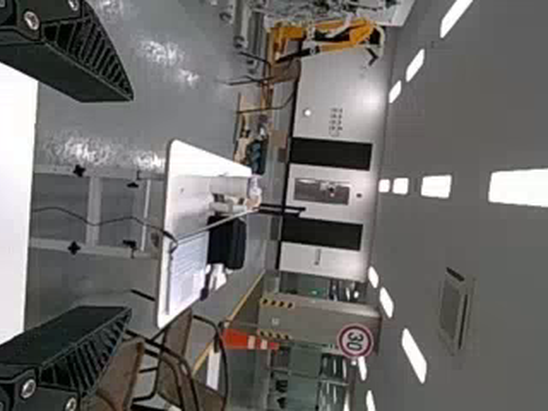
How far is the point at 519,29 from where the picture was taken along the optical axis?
3340 mm

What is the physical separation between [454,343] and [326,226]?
20.359 feet

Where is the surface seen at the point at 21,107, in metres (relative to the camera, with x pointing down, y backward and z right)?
(-0.130, -0.477, -0.332)

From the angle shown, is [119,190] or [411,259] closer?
[119,190]

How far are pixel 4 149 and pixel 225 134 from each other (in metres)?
3.83

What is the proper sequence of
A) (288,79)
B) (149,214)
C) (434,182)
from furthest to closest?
(434,182) > (288,79) > (149,214)

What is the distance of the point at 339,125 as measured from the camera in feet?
32.20

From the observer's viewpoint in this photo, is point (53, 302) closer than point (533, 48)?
Yes

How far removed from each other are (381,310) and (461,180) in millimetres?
4433

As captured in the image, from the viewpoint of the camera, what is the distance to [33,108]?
1.635 ft

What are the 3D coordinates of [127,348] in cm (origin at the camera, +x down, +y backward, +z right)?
(59.6, -152.5, -60.9)

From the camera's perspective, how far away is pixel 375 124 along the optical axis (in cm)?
968.4

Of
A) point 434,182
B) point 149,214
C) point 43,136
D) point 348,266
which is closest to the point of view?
point 43,136

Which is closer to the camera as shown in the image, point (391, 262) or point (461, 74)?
point (461, 74)

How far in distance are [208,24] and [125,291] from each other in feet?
7.79

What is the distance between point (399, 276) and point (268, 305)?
2921mm

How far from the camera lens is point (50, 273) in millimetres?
1616

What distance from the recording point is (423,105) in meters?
6.43

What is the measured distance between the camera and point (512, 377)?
9.261ft

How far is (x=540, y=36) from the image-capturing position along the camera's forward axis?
298.4 centimetres

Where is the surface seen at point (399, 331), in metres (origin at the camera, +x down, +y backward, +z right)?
(2.105, -6.204, 2.097)

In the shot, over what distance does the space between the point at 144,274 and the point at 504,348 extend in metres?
2.84

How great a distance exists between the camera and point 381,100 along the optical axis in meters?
9.63
